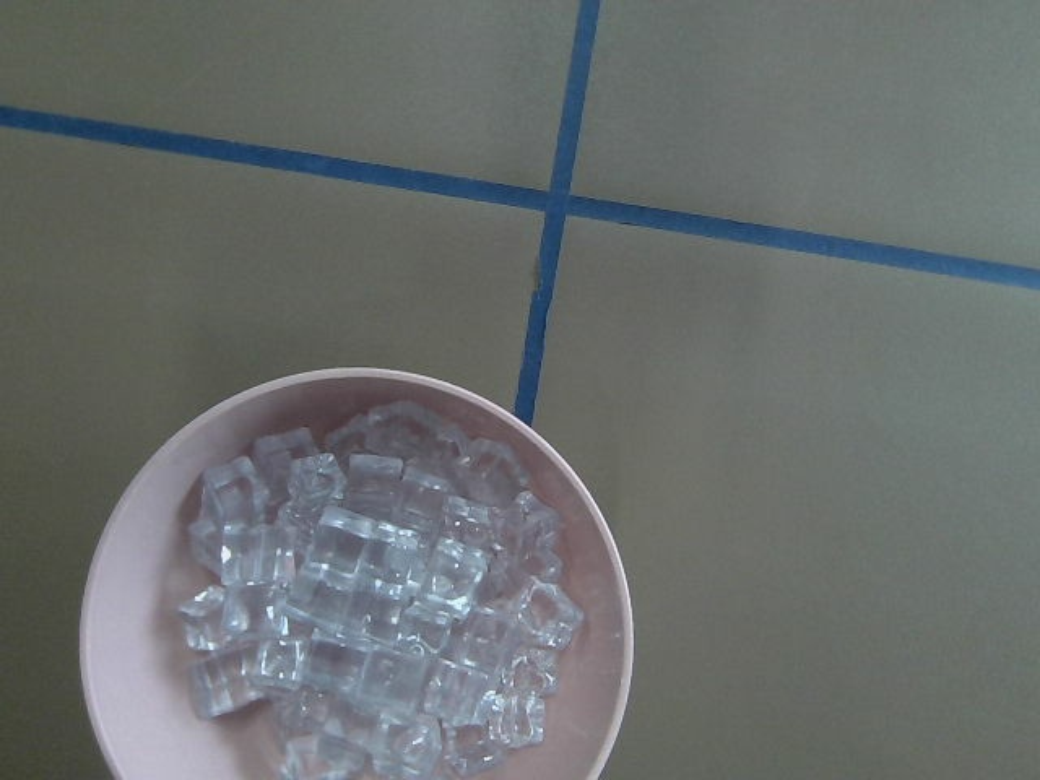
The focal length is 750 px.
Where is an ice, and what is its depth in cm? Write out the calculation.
Pixel: (203, 610)
Edges: (200, 593), (204, 649)
Span in pixels = sqrt((204 - 200)^2 + (649 - 593)^2) = 56 px
True span ≈ 2.4 cm
Depth = focal length * true span / span in pixels = 750 * 2.4 / 56 = 32.1 cm
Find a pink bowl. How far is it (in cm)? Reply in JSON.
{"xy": [135, 657], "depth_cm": 29.7}
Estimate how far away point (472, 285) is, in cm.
37.3
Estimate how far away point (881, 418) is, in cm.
37.5
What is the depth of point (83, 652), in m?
0.271
